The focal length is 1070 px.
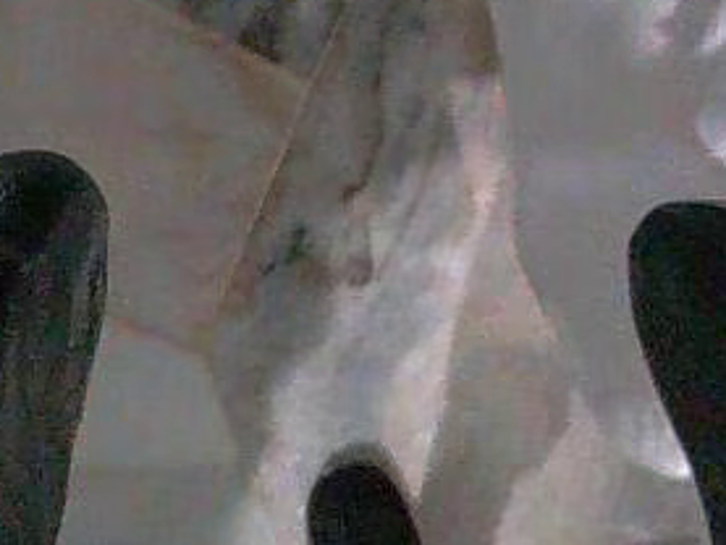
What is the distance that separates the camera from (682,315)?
9.5 centimetres

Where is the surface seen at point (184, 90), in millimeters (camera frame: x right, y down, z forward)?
(-119, -121, 697)

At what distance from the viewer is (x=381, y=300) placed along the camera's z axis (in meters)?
0.72

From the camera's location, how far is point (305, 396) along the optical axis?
0.69 m

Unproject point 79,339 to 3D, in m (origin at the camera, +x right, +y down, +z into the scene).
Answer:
(-0.025, 0.006, 0.094)

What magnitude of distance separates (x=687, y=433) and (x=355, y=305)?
2.040 ft

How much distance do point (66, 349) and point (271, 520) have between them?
60.9cm

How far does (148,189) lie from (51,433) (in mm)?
609

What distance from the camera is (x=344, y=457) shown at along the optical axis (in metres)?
0.70

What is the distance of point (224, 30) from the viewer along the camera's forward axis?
2.334 ft

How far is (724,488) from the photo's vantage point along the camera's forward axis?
0.09 meters

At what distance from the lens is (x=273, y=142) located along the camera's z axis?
0.71 meters

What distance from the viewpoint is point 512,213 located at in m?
0.76

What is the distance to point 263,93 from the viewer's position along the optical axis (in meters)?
0.71

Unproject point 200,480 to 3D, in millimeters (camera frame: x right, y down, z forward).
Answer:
(-101, 128, 667)
